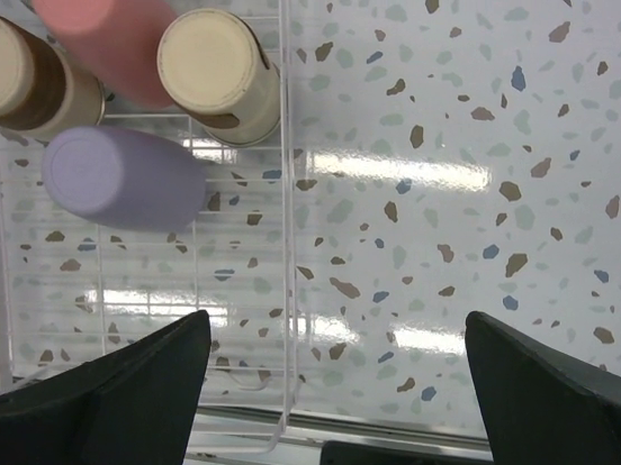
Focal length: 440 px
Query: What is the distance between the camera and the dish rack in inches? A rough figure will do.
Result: Depth: 17 in.
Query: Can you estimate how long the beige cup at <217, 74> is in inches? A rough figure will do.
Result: I make the beige cup at <217, 74> about 4 in.
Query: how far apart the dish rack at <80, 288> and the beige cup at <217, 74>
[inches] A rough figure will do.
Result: I get 11 in.
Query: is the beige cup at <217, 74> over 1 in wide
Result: Yes.
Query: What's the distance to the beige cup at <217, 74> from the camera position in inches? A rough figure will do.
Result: The beige cup at <217, 74> sits about 11 in away.
